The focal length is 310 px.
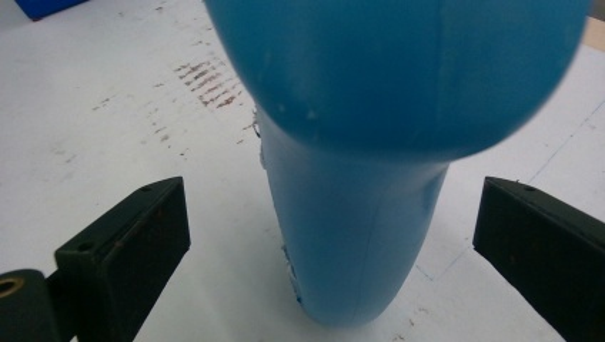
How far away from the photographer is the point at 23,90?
274 mm

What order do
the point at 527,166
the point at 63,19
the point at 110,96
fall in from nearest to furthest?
the point at 527,166 → the point at 110,96 → the point at 63,19

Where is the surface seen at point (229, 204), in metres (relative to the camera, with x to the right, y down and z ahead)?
(-0.046, 0.021, 0.195)

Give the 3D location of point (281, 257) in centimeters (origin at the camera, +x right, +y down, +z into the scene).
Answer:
(-1.1, 4.9, 17.6)

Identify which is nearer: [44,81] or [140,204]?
[140,204]

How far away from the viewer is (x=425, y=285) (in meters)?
0.162

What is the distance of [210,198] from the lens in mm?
198

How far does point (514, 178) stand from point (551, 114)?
0.234ft

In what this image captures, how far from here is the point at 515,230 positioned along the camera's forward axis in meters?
0.078

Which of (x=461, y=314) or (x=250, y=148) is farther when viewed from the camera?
(x=250, y=148)

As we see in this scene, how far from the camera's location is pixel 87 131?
0.239 m

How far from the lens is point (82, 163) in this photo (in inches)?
8.72

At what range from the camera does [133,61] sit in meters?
0.286

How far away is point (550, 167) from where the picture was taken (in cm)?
19.8

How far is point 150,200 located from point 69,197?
17.5cm

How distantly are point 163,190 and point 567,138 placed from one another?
0.835 ft
